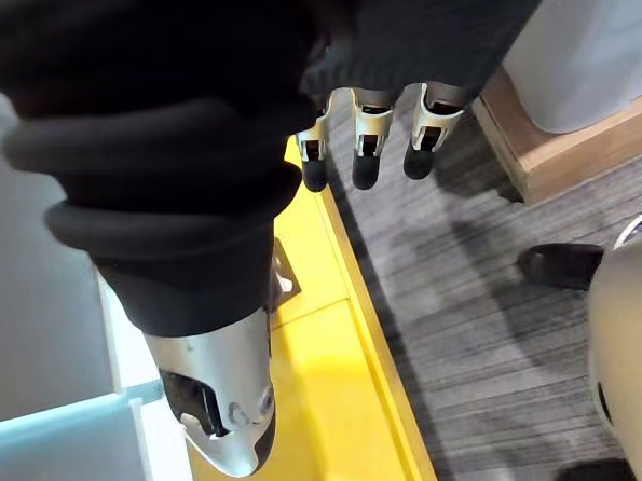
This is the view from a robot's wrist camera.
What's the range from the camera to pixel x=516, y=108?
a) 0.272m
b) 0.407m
b) 0.407m
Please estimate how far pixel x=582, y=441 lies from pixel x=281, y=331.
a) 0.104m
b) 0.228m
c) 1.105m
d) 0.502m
d) 0.502m
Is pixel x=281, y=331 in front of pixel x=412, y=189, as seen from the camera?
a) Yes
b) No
a) Yes
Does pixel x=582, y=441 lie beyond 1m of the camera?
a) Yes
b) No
b) No
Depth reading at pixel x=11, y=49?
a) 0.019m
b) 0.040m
b) 0.040m
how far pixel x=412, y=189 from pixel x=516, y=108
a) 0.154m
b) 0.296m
b) 0.296m
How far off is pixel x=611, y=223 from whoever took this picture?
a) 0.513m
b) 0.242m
a) 0.513m
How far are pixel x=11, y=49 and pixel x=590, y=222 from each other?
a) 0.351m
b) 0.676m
b) 0.676m
